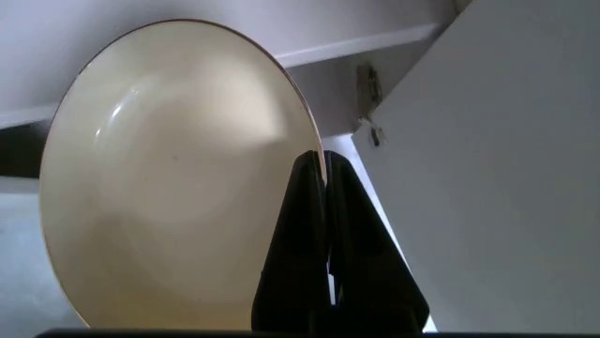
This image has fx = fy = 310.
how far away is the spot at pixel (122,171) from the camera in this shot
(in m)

0.159

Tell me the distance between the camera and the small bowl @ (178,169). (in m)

0.158

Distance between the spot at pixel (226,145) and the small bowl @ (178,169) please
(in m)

0.029

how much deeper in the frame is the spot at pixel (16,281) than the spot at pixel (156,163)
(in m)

0.395

